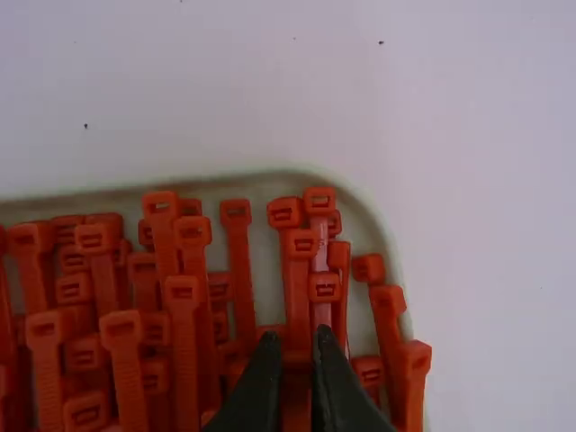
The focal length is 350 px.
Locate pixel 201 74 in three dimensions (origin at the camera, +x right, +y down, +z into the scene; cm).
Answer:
(-3.3, -5.0, 12.0)

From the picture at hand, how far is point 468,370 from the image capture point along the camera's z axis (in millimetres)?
118

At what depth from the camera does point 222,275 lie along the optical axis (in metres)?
0.103

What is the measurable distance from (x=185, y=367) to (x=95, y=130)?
0.079 meters

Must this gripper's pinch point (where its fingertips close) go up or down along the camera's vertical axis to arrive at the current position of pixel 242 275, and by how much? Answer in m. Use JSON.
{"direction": "up", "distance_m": 0.018}

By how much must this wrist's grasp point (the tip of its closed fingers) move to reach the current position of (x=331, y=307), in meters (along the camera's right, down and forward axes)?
(0.010, -0.009, 0.008)

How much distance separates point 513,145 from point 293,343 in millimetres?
110

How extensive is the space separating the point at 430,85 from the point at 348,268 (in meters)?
0.078

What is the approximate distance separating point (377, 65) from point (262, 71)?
0.043 metres

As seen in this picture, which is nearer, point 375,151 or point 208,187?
point 208,187

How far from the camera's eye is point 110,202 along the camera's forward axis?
102 millimetres

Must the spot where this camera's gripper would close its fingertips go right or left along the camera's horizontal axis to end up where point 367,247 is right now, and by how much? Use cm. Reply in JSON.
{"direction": "right", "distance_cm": 2.2}

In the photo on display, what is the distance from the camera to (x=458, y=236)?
12.4 centimetres

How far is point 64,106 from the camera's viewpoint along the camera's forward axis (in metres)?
0.112

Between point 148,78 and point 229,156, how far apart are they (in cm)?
3.8

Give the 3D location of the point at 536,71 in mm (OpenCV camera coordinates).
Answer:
(97, -59, 139)

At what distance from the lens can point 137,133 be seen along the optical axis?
0.114 meters

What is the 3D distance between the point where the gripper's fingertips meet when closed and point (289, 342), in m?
0.005

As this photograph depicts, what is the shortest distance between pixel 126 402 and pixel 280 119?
94 millimetres

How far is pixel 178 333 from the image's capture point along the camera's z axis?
9.0cm

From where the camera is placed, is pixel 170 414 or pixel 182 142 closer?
pixel 170 414

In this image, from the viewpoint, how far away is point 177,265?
95mm

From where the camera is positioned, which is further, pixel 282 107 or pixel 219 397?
pixel 282 107

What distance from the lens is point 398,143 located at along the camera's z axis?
126 millimetres

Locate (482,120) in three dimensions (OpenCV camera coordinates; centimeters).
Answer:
(7.1, -3.8, 13.3)
